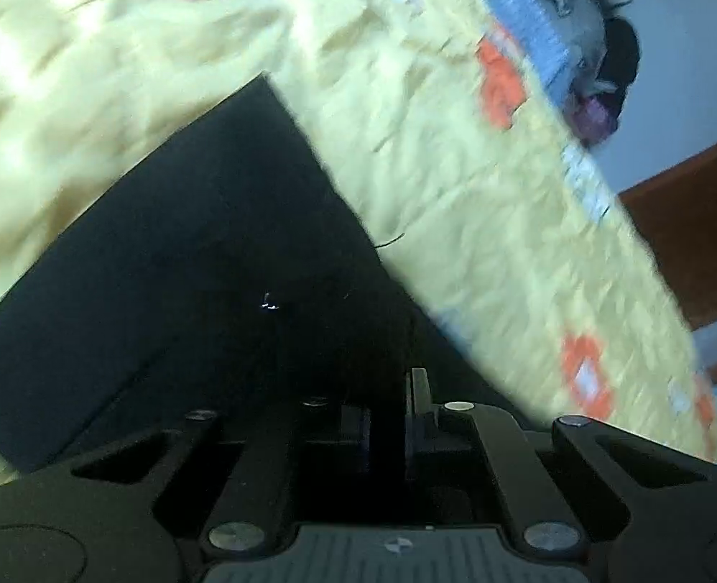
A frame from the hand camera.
(1) Quick one: the surface at (350, 95) or the surface at (30, 62), which is farther out from the camera?
Solution: the surface at (350, 95)
(2) Need depth of the surface at (609, 171) from the camera. Use centimeters. Roughly is fine. Don't use digits.
Solution: two hundred twenty-eight centimetres
(3) depth check: the surface at (628, 58) beyond the surface at (510, 216)?
Solution: yes
